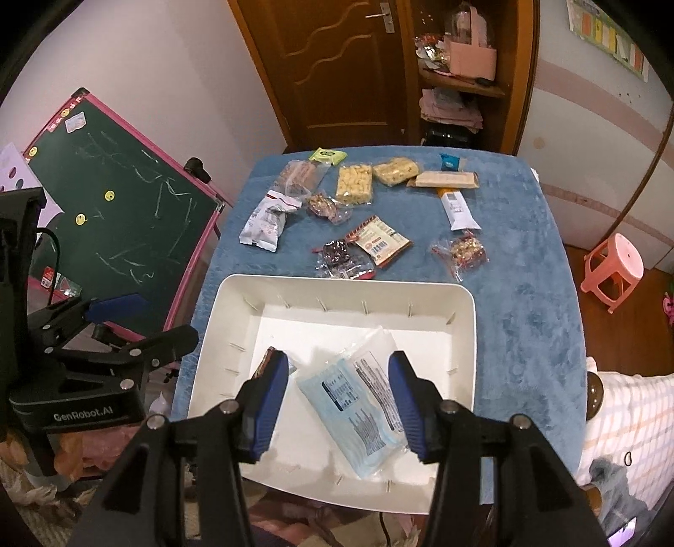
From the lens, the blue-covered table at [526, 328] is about 296 mm away.
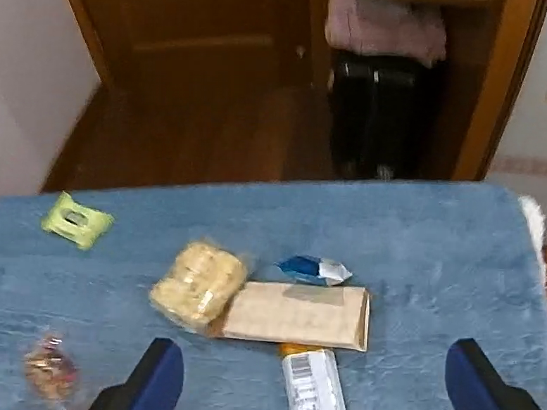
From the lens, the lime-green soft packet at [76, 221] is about 413 mm away.
